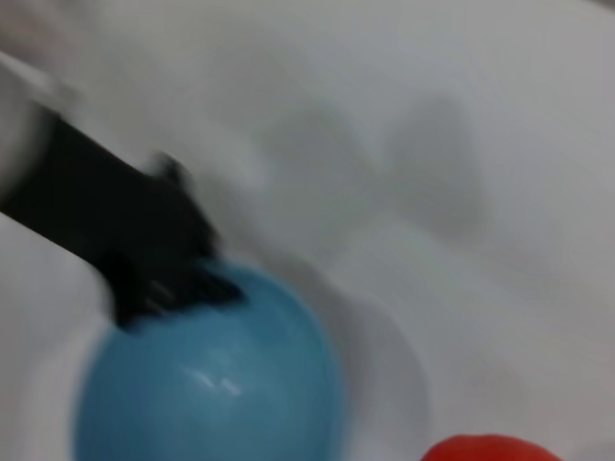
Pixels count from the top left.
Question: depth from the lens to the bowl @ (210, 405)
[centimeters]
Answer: 38.2

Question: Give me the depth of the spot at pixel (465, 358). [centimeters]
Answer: 34.7

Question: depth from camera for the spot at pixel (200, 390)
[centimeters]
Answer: 38.7

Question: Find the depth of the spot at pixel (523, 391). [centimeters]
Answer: 33.2

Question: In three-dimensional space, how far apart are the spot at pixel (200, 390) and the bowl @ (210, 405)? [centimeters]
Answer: 1.1

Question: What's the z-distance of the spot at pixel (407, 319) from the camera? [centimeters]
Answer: 36.6

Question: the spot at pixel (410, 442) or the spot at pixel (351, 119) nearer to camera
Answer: spot at pixel (410, 442)

